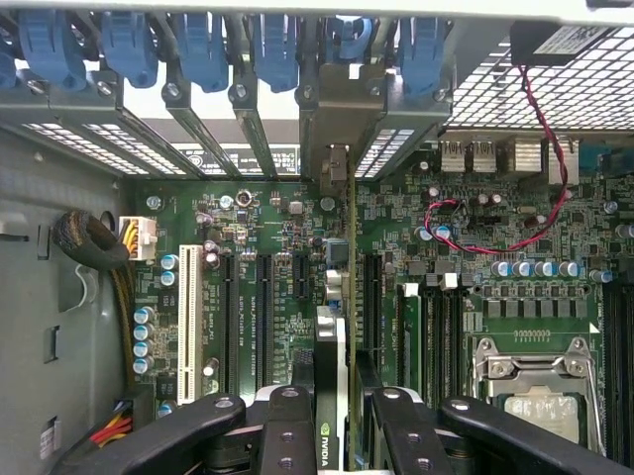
Which one is closer to the lens, the spot at column 100, row 185 or the gpu @ column 334, row 347, in this image? the gpu @ column 334, row 347
Which one is closer to the lens, the blue clips @ column 198, row 45 or the processor socket @ column 536, row 385, in this image? the blue clips
Which one is closer to the lens, the spot at column 598, row 416 or the spot at column 461, row 414, in this image? the spot at column 461, row 414
